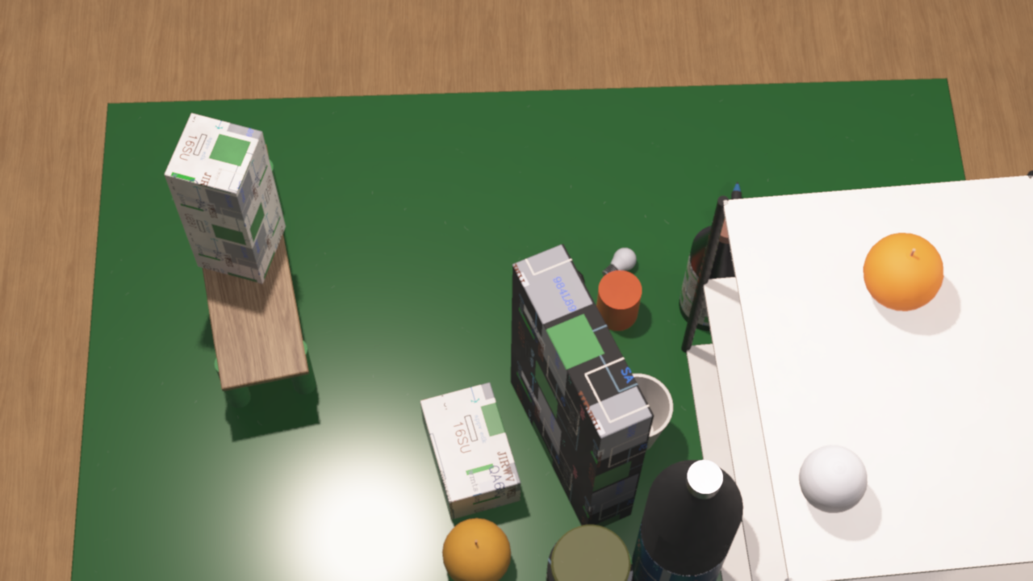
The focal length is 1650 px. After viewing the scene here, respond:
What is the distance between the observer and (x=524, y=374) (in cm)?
171.2

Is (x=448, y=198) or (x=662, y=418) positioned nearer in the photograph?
(x=662, y=418)

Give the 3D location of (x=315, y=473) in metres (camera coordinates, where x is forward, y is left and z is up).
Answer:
(1.762, 0.215, -0.195)

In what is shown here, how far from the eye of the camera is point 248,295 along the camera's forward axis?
1746mm

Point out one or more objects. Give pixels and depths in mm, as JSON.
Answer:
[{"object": "bulb", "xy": [621, 261], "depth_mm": 1850}, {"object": "bottle", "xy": [687, 524], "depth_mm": 1470}]

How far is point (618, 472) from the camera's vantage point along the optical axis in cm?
159.0

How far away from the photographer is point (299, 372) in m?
1.709

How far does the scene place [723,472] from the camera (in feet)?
4.952

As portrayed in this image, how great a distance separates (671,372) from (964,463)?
45.9cm

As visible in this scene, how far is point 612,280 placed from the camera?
5.909 ft

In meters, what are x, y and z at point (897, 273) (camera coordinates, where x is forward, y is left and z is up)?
(1.427, -0.329, 0.014)

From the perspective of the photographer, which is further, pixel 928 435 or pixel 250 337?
pixel 250 337

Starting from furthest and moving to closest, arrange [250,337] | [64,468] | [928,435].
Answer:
[64,468]
[250,337]
[928,435]

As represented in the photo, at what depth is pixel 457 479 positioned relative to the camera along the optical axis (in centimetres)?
169.9

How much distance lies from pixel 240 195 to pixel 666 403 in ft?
1.608

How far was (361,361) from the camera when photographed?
181.9 centimetres

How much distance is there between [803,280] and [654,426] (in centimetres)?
34.7

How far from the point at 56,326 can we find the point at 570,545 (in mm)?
1203
